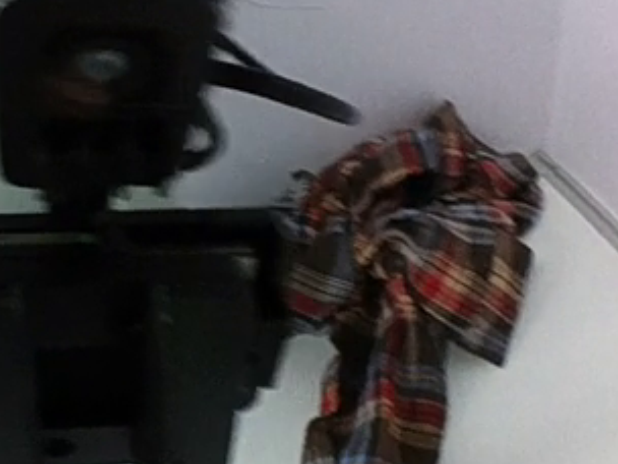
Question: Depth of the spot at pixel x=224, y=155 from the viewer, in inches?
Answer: Approx. 27.9 in.

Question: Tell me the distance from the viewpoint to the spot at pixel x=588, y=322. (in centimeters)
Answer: Approx. 67.6 cm.

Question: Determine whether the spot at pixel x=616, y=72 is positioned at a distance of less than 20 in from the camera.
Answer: No.

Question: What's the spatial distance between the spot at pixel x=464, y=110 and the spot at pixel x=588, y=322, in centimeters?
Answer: Approx. 28.9 cm.

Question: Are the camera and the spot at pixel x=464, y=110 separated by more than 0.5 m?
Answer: Yes.

